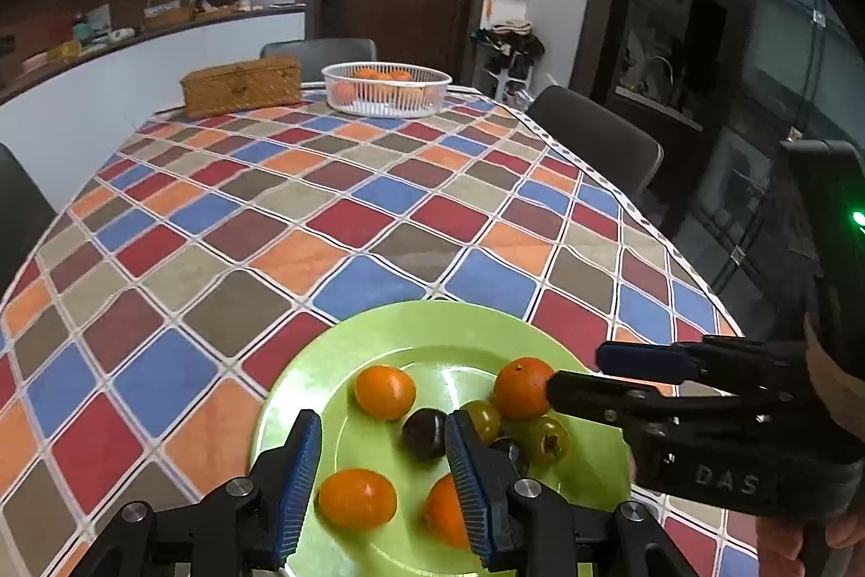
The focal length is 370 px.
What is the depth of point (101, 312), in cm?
25.8
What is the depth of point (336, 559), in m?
0.149
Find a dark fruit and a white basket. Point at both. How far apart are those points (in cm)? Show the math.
Dark fruit: pixel (422, 433), depth ≈ 18.7 cm
White basket: pixel (412, 99), depth ≈ 56.2 cm
Gap in the image plane ≈ 45.8 cm
Depth gap = 56.2 - 18.7 = 37.5 cm
Distance = √(gap in the image plane² + depth gap²) = √(45.8² + 37.5²) = 59.2 cm
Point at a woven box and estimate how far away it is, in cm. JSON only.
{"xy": [246, 85], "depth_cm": 59.4}
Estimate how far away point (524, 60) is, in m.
1.479
